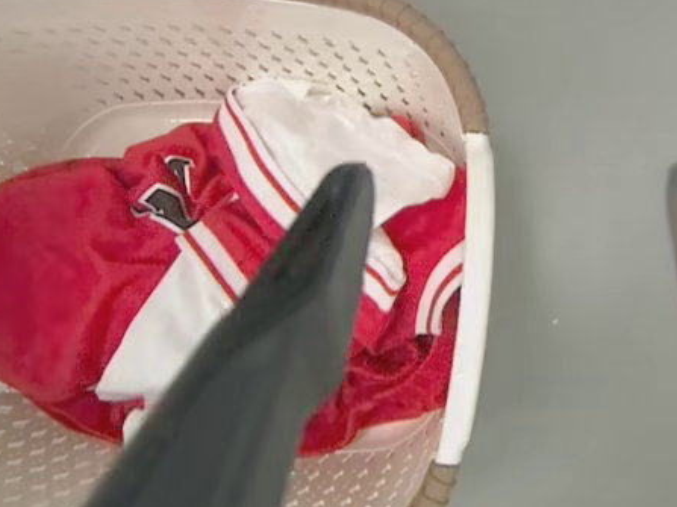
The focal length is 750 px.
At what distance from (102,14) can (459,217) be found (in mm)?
194

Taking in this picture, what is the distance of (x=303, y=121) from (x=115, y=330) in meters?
0.140

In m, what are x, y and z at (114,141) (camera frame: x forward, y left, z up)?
(0.487, 0.133, 0.070)

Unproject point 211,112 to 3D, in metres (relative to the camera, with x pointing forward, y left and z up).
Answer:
(0.474, 0.076, 0.087)

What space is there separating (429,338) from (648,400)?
126mm

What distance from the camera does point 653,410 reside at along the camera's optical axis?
1.292ft

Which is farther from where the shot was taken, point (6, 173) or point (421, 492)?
point (6, 173)

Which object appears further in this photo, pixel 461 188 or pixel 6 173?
pixel 6 173

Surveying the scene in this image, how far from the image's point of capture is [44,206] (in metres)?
0.437

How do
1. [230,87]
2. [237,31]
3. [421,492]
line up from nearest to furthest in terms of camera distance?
[421,492] → [237,31] → [230,87]

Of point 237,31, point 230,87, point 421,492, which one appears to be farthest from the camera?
point 230,87

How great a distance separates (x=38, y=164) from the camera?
474mm

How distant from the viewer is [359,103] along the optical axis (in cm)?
42.8

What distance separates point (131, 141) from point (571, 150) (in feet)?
0.871

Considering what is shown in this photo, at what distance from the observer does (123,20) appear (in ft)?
1.235

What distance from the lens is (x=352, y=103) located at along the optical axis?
0.425m

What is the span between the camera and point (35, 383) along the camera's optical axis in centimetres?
43.4

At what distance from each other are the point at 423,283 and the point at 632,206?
13.4 centimetres

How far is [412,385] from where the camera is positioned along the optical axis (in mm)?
388

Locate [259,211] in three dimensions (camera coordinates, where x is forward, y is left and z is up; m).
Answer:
(0.403, 0.039, 0.023)

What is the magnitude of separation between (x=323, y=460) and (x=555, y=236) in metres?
0.170

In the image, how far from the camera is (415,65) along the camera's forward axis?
1.087 ft
